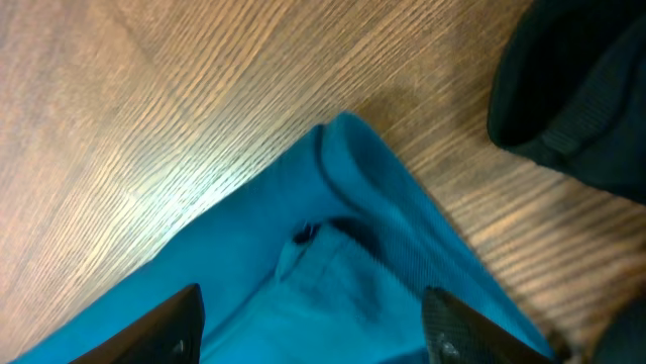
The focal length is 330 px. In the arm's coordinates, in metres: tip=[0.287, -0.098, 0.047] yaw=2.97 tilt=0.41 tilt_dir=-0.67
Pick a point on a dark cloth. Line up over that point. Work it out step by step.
Dark cloth: at (576, 91)
Where the gripper would land: (358, 243)
Gap right in the image ≈ 0.064 m
Gap up in the image ≈ 0.060 m
Image right, in the arm's axes = (cos(yaw), sin(yaw)) = (cos(2.97), sin(2.97)) = (-0.985, 0.171)
Image up, in the arm's axes = (-sin(yaw), cos(yaw)) = (-0.171, -0.985)
Move = gap right × image right + gap up × image up = 0.064 × (-0.985, 0.171) + 0.060 × (-0.171, -0.985) = (-0.073, -0.048) m
Goal = tip + move = (0.287, -0.098) + (-0.073, -0.048) = (0.214, -0.146) m
Length of the move = √((-0.073)² + (-0.048)²) = 0.087 m
Lined up already (within 0.02 m)? 0.087 ≥ 0.02, so no
